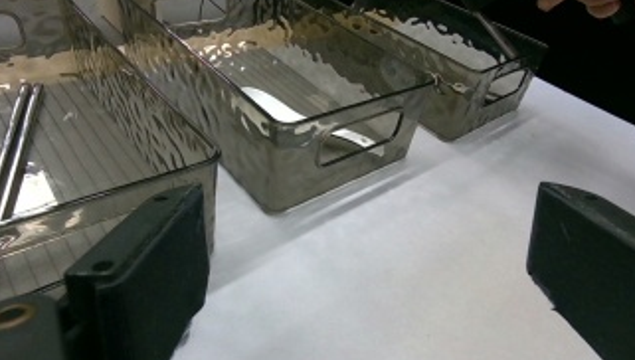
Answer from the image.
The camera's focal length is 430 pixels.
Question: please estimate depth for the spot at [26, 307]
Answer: It's roughly 6.3 cm from the lens.

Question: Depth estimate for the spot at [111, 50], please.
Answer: It's 30.2 cm away.

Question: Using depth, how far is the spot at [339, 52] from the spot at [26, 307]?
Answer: Roughly 38.1 cm.

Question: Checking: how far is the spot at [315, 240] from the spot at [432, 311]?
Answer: Approximately 8.7 cm.

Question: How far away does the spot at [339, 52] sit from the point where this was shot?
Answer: The spot at [339, 52] sits about 41.0 cm away.

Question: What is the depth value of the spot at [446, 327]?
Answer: Estimated at 25.1 cm.

